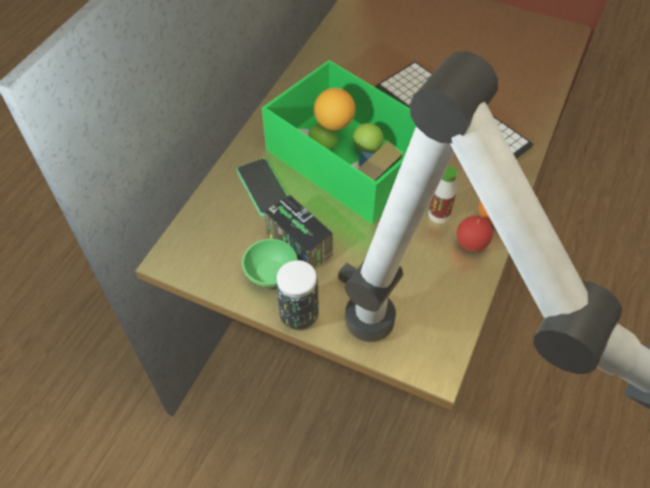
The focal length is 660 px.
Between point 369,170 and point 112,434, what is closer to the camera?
point 369,170

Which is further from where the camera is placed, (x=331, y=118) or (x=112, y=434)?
(x=112, y=434)

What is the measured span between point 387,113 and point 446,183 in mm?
241

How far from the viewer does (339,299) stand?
47.92 inches

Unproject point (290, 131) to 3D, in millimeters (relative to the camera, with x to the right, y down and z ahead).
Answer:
(-67, -222, 1315)

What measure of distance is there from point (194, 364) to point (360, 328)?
3.095 feet

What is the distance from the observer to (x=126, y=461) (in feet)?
6.114

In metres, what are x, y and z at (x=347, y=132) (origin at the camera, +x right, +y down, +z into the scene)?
(0.050, -0.244, 1.461)

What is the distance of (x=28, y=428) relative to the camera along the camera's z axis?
6.292ft

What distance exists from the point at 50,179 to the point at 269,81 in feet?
2.590

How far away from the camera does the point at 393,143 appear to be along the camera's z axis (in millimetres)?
1437

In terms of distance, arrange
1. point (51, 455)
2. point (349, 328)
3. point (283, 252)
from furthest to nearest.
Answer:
point (51, 455), point (283, 252), point (349, 328)

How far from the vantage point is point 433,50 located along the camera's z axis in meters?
1.628

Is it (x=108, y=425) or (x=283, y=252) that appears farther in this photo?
(x=108, y=425)

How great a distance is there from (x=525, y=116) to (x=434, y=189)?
2.529 ft

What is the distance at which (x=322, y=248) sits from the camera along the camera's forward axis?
4.020 feet

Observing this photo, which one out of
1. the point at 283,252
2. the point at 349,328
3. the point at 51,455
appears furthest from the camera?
the point at 51,455

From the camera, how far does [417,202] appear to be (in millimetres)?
841

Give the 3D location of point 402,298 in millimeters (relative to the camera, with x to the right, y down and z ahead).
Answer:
(142, 100, 1218)

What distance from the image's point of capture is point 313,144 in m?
1.287

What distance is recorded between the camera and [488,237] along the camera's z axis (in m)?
1.237

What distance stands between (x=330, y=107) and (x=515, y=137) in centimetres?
41.7

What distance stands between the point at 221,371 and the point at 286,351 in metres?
0.207
